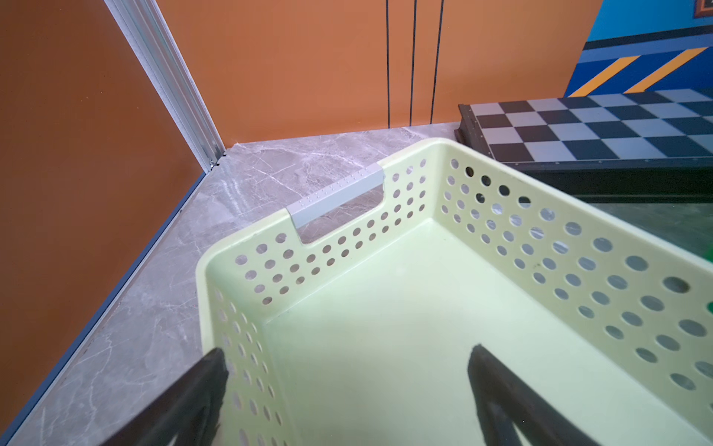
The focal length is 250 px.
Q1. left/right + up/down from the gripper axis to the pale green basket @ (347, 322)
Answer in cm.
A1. 0.1 left; 6.9 down

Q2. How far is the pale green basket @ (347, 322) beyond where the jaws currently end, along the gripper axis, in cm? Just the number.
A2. 7.9

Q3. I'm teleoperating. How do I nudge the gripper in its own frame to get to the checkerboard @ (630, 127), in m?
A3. 0.302 right; 0.049 up; 0.217 forward

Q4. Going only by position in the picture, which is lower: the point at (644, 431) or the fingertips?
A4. the point at (644, 431)

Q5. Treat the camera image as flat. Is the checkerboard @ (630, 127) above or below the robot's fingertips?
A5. above

